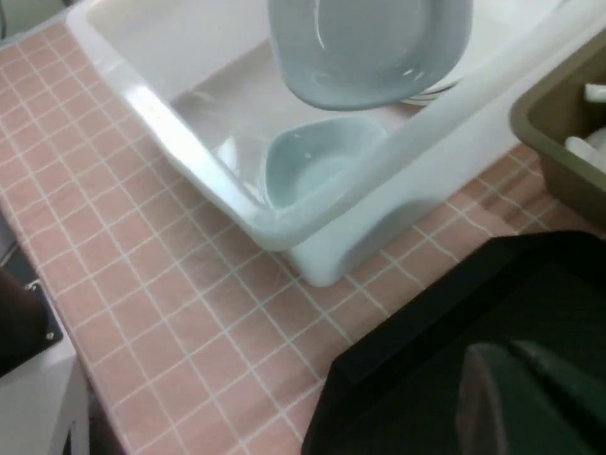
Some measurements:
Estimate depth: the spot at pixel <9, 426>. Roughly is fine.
51 centimeters

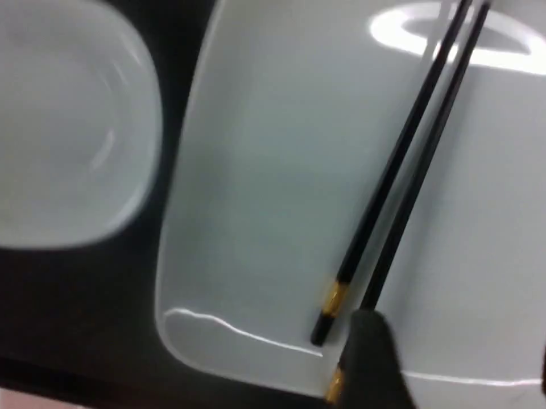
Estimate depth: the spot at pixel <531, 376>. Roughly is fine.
26 centimeters

